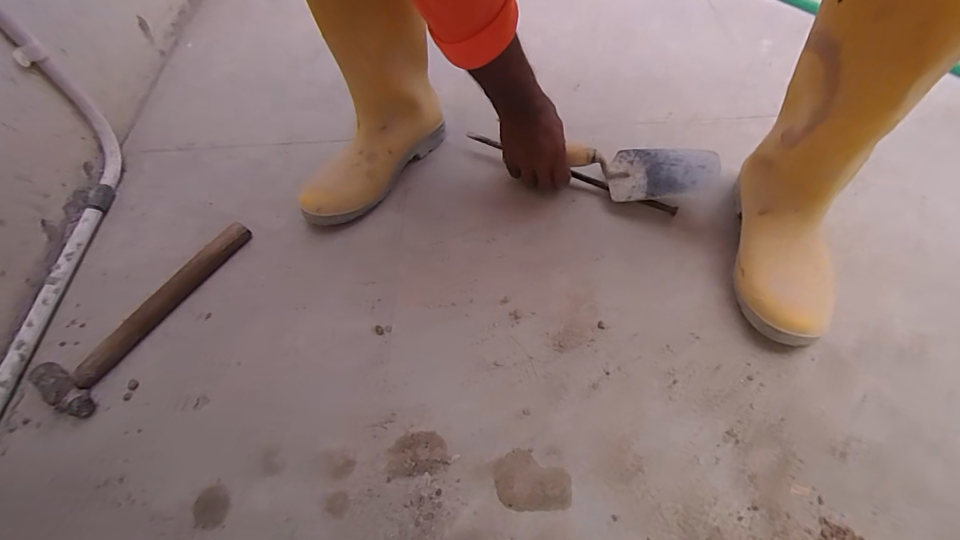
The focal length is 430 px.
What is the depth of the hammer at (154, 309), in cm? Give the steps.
Opposite edges: (38, 392), (252, 236)
Physical span parallel to the image plane ≈ 33.8 cm
Span in pixels = √((252 - 38)² + (392 - 236)²) = 265 px
Depth = focal length · physical span / span in pixels = 430 · 33.8 / 265 = 54.8 cm
